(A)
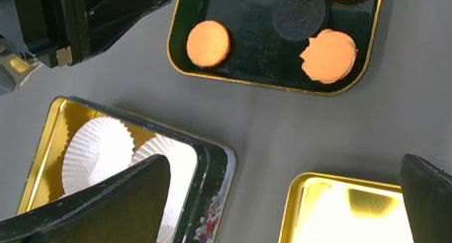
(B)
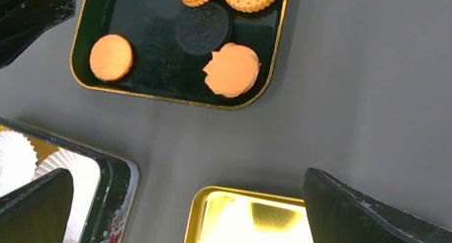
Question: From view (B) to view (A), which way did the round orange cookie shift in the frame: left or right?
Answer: right

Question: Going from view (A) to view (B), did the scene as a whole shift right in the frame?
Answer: no

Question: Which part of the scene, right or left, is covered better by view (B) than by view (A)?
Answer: right

